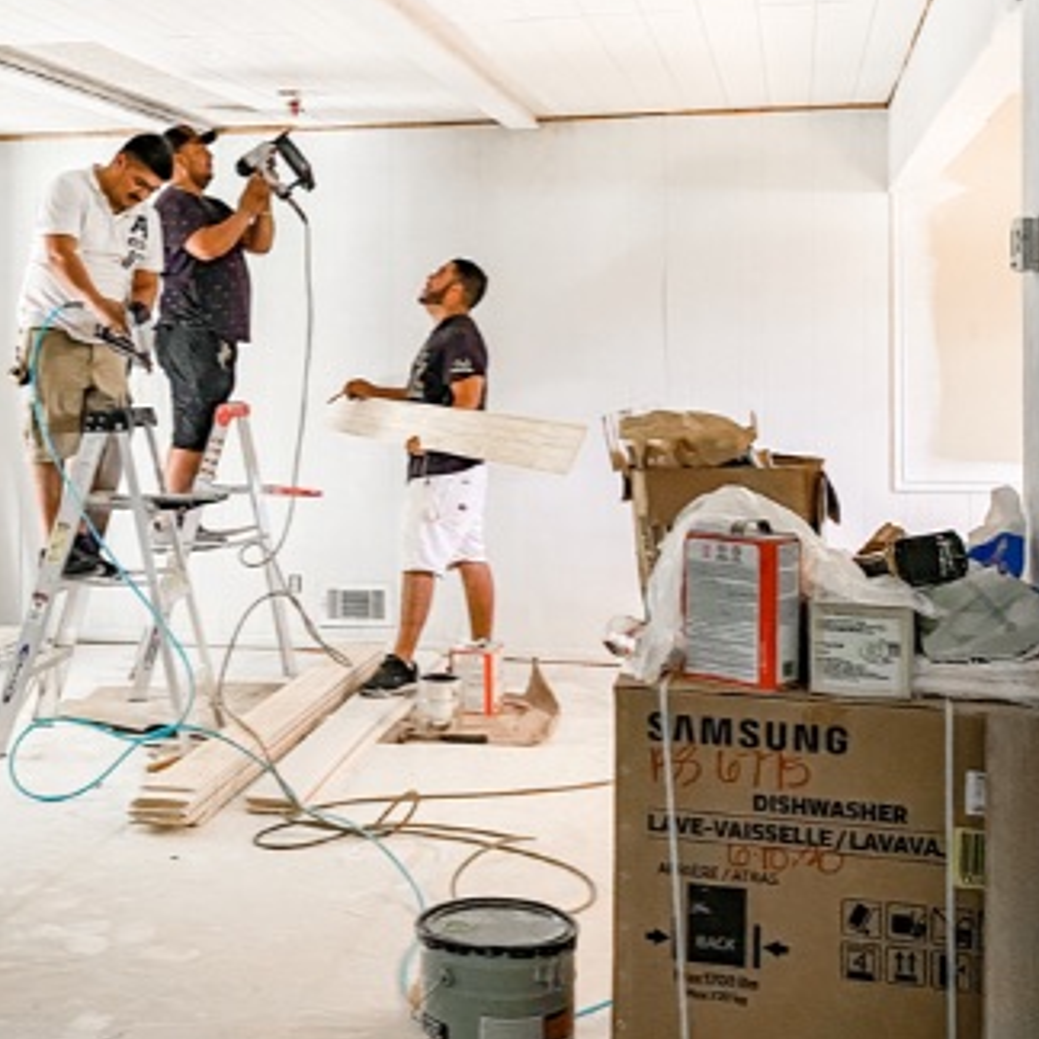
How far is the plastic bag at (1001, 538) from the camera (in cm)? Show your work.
Endpoints: (1004, 486), (1004, 575)
Real size ≈ 15.1 cm
Size in pixels = 575 - 486 = 89 px
Focal length ≈ 1590 px
Distance from the camera = focal length × real size / size in pixels = 1590 × 15.1 / 89 = 269.8 cm
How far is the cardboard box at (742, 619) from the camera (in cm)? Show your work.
Endpoints: (741, 525), (741, 688)
Real size ≈ 25.1 cm
Size in pixels = 688 - 525 = 163 px
Distance from the camera = focal length × real size / size in pixels = 1590 × 25.1 / 163 = 244.8 cm
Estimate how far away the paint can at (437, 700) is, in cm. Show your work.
Endpoints: (435, 669), (435, 732)
Real size ≈ 21.3 cm
Size in pixels = 732 - 669 = 63 px
Distance from the camera = focal length × real size / size in pixels = 1590 × 21.3 / 63 = 537.6 cm
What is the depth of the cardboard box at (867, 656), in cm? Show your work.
Endpoints: (806, 650), (915, 650)
Real size ≈ 16.3 cm
Size in pixels = 915 - 806 = 109 px
Distance from the camera = focal length × real size / size in pixels = 1590 × 16.3 / 109 = 237.8 cm
